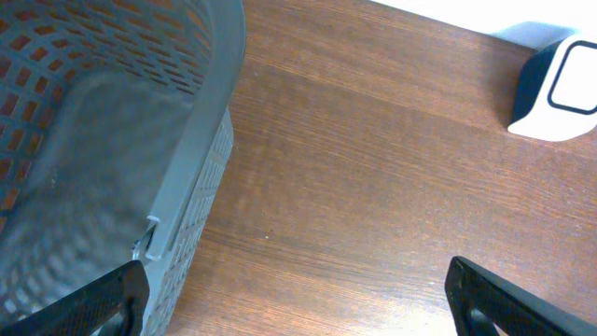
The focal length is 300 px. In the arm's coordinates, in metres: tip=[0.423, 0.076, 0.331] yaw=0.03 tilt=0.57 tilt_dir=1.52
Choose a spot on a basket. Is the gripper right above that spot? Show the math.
Basket: pixel (112, 121)
Going straight down, the gripper lands at: (287, 218)
Offset right in the picture ≈ -0.244 m
Offset up in the picture ≈ 0.132 m
Picture right, in the arm's axes = (cos(yaw), sin(yaw)) = (cos(0.03), sin(0.03)) = (1.000, 0.030)
Picture up, in the arm's axes = (-sin(yaw), cos(yaw)) = (-0.030, 1.000)
Move = offset right × picture right + offset up × picture up = -0.244 × (1.000, 0.030) + 0.132 × (-0.030, 1.000) = (-0.248, 0.125) m
Goal = tip + move = (0.423, 0.076) + (-0.248, 0.125) = (0.175, 0.201) m
Length of the move = √((-0.248)² + 0.125²) = 0.278 m
Lined up (within 0.02 m)? 0.278 ≥ 0.02, so no
